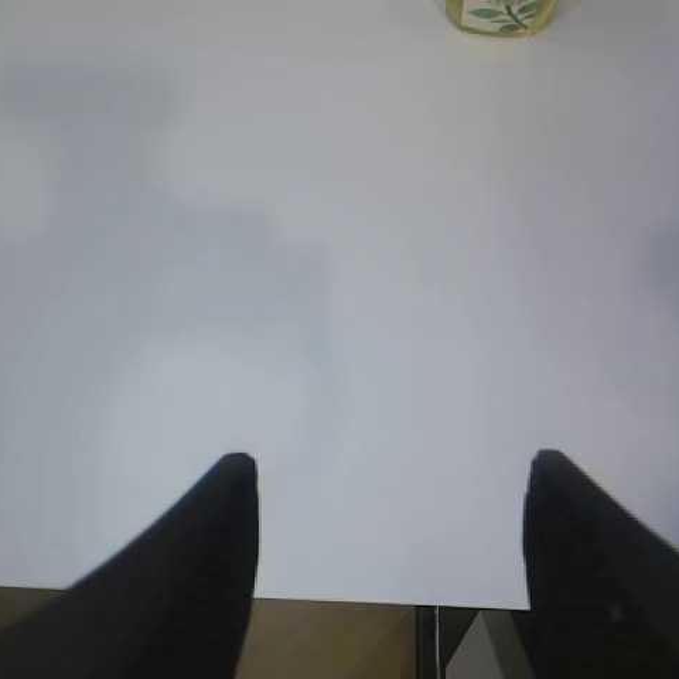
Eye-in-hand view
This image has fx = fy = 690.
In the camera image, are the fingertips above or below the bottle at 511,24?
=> The fingertips appear below the bottle at 511,24 in the camera image.
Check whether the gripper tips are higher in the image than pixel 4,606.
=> Yes.
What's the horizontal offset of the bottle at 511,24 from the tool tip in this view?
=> Estimate: 68 millimetres right.
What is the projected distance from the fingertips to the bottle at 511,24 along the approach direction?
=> Still 313 millimetres.
